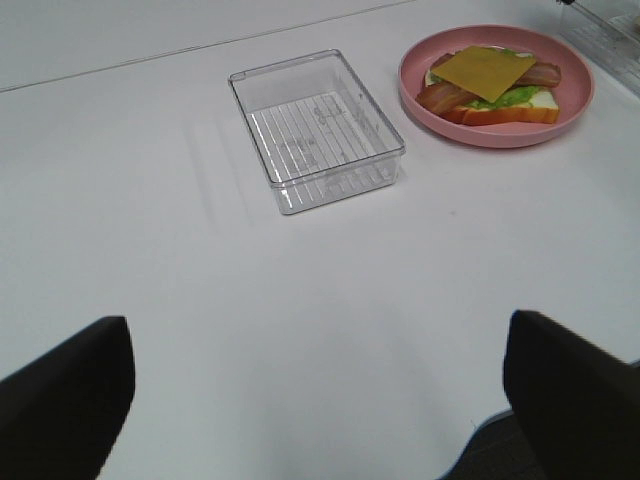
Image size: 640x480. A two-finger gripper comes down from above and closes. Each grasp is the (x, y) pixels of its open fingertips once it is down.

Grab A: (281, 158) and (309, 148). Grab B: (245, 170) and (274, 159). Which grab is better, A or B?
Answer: B

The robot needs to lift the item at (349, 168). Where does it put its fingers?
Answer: [[339, 118], [388, 107]]

